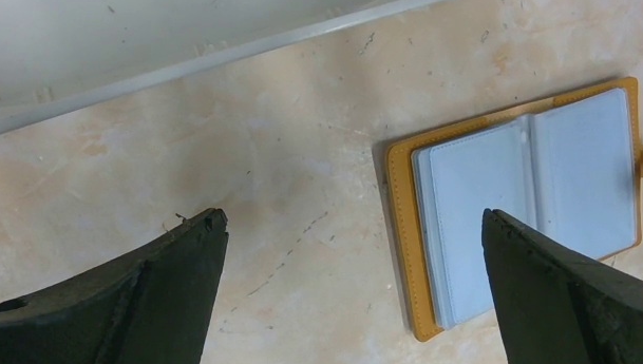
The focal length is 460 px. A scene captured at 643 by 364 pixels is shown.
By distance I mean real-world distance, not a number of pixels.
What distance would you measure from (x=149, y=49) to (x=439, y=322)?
7.16 inches

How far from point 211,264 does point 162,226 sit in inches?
2.23

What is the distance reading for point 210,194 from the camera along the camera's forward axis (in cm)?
18.8

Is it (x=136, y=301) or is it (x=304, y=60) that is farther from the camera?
(x=304, y=60)

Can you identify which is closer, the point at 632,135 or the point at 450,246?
the point at 450,246

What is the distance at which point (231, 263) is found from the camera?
0.197 meters

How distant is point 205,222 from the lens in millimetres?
134

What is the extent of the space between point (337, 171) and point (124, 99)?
9.0 centimetres

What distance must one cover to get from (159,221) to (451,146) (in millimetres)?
131

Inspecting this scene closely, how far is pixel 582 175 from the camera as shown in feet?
0.775

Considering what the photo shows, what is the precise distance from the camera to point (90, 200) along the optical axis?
0.573 ft

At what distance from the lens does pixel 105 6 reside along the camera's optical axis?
0.528 feet

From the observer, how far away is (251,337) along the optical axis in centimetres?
20.7

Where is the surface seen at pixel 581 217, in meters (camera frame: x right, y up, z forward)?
(0.143, -0.020, 0.242)

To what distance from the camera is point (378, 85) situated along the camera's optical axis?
0.658ft

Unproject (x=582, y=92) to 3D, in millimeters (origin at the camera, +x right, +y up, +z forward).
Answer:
(141, 48, 234)

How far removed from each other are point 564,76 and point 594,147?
0.137 ft

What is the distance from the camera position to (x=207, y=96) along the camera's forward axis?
0.588 ft

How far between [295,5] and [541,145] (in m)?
0.140

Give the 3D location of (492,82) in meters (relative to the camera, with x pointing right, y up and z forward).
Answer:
(0.085, 0.049, 0.219)

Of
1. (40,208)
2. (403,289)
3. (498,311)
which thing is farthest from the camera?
(403,289)

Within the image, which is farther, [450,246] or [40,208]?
[450,246]

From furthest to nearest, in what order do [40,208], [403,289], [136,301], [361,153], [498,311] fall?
[403,289] > [361,153] > [40,208] > [498,311] > [136,301]
